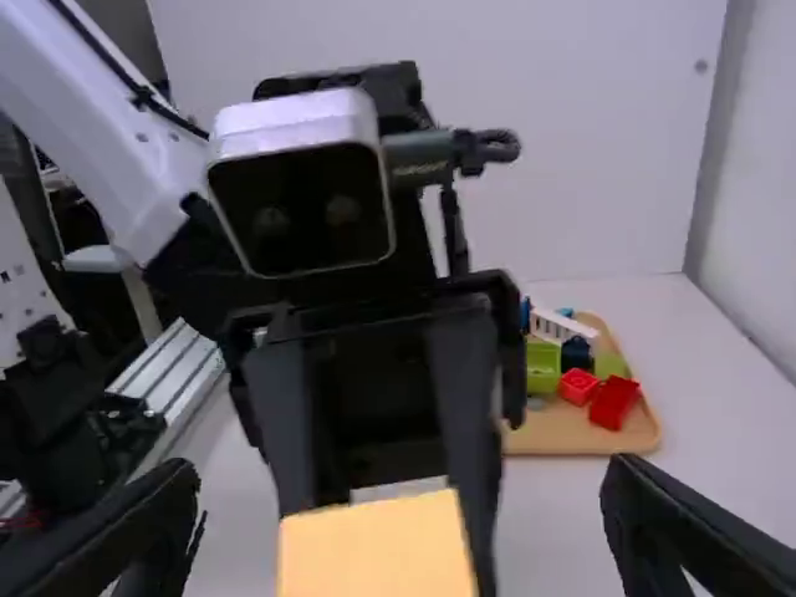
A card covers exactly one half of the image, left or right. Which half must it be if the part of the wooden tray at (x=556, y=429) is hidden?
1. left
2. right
2
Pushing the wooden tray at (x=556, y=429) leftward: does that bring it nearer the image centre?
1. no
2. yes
2
